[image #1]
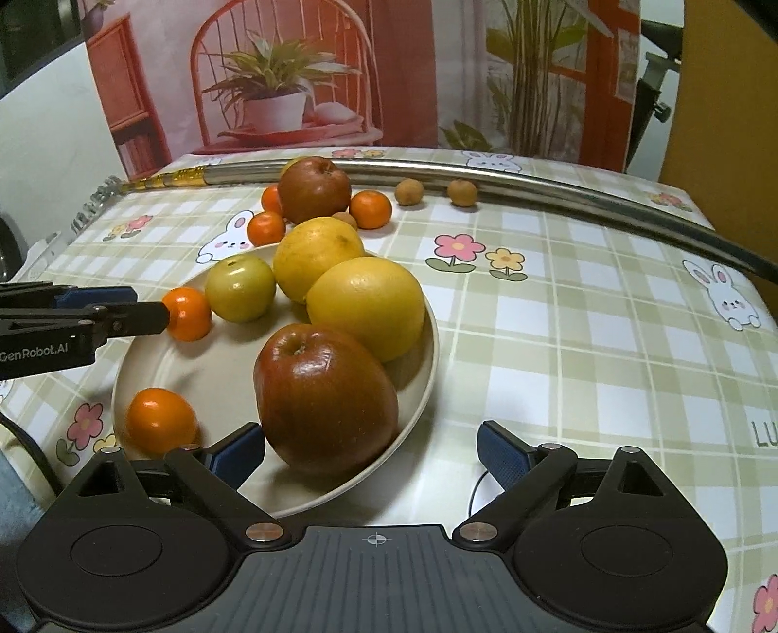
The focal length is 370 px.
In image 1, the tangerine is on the left.
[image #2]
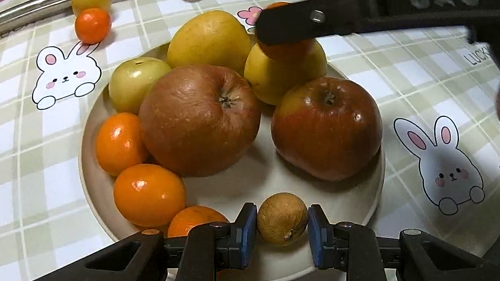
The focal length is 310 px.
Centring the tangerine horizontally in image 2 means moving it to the right.
